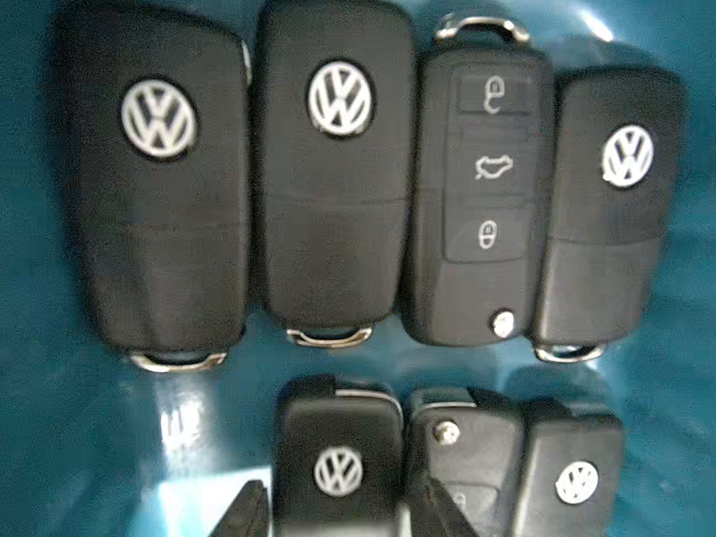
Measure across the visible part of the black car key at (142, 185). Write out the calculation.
Actual size ≈ 3.5 cm
Endpoints: (68, 186), (248, 184)
Apparent size = √((248 − 68)² + (186 − 184)²) = 180 px
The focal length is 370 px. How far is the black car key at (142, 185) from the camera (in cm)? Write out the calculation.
Depth = focal length × actual size ÷ apparent size = 370 × 3.5 ÷ 180 = 7.2 cm
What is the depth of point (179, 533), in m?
0.110
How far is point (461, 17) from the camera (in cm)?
8.6
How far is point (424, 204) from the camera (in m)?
0.082
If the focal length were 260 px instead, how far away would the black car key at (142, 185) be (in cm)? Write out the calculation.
Depth = focal length × actual size ÷ apparent size = 260 × 3.5 ÷ 180 = 5.1 cm
